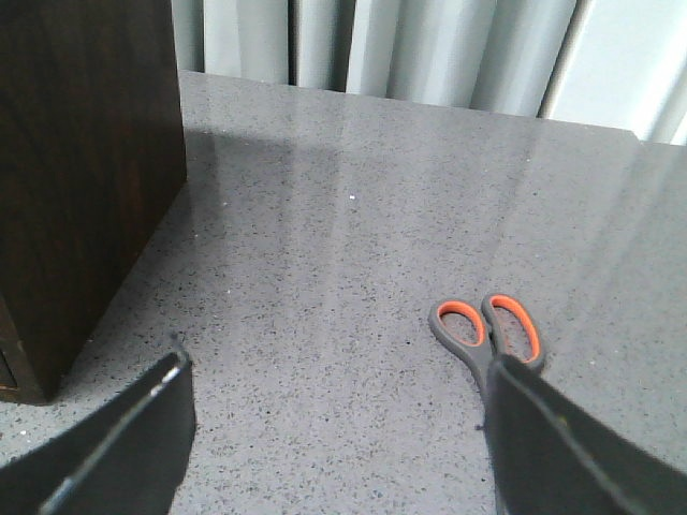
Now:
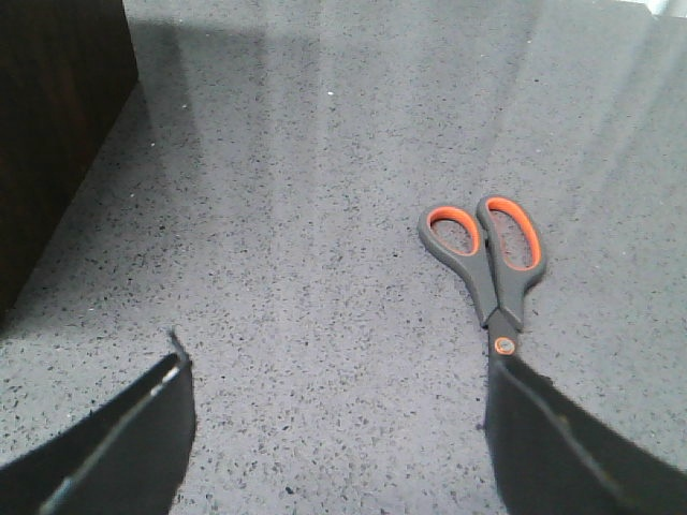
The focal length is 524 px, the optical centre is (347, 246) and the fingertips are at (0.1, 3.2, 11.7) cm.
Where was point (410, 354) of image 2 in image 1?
[421, 435]
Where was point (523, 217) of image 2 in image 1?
[523, 313]
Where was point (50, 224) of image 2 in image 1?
[106, 301]
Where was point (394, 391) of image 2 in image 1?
[406, 468]
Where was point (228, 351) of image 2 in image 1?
[256, 423]
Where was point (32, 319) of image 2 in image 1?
[85, 385]
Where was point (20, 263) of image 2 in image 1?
[78, 332]
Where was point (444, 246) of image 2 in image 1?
[453, 336]
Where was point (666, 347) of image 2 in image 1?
[656, 439]
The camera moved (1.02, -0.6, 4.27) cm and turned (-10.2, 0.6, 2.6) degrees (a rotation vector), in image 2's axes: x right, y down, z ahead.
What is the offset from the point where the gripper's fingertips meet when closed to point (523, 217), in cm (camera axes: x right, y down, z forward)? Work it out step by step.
In image 1: (523, 313)
Lens distortion: small
With the camera's turn undone = (523, 313) rotated by (10.2, -0.6, -2.6) degrees = (517, 211)
Parallax in x = 517 − 523 = -6 px, too small to triangulate
Estimated depth ≈ 34.9 cm
Right of the camera = (x − centre x) × depth ÷ focal length = (523 − 347) × 34.9 ÷ 524 = 11.7 cm
Down from the camera = (y − centre y) × depth ÷ focal length = (217 − 246) × 34.9 ÷ 524 = -1.9 cm
From the fingertips = (right, down, depth) − fingertips = (11.7, -1.9, 34.9) − (0.1, 3.2, 11.7) = (11.6, -5.1, 23.2) cm
Between the fingers? no
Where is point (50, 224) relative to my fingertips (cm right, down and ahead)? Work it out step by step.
In image 1: (106, 301)
Lens distortion: small
With the camera's turn undone = (106, 301) rotated by (10.2, -0.6, -2.6) degrees = (101, 219)
Parallax in x = 101 − 50 = 51 px
Pixels from centre = 101 − 347 = -246 px
Depth = (focal length × move right − pixels from centre × move ahead) ÷ parallax = (524 × 1.02 − (-246) × 4.27) ÷ 51 = (534.48 − (-1050.42)) ÷ 51 = 1584.9 ÷ 51 = 31.1 cm
Right of the camera ≈ -17.4 cm
Down from the camera ≈ -1.3 cm
From the fingertips = (right, down, depth) − fingertips = (-17.4, -1.3, 31.1) − (0.1, 3.2, 11.7) = (-17.5, -4.5, 19.4) cm
Between the fingers? no
